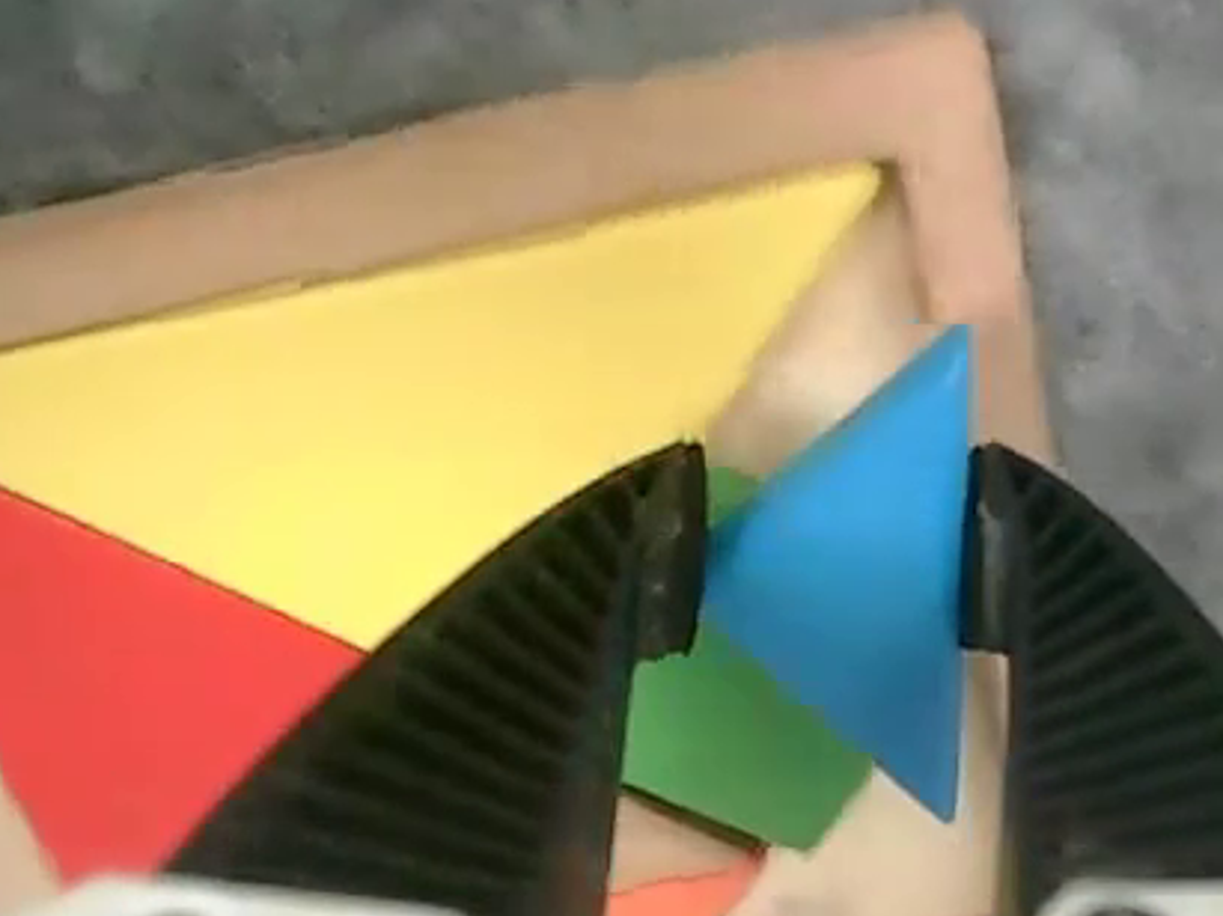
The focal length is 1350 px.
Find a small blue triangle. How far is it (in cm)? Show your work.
Position in the image: (834, 575)
Opposite edges: (710, 567), (960, 574)
Size in the image = sqrt((960 - 710)^2 + (574 - 567)^2) = 250 px
Real size: about 2.3 cm
Distance from the camera = focal length * real size / size in the image = 1350 * 2.3 / 250 = 12.4 cm
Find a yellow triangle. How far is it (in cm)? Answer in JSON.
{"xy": [325, 447], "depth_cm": 13.8}
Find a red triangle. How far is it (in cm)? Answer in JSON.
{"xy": [126, 685], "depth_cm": 14.2}
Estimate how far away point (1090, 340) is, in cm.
15.1
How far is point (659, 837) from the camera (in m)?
0.161
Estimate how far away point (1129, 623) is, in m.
0.103
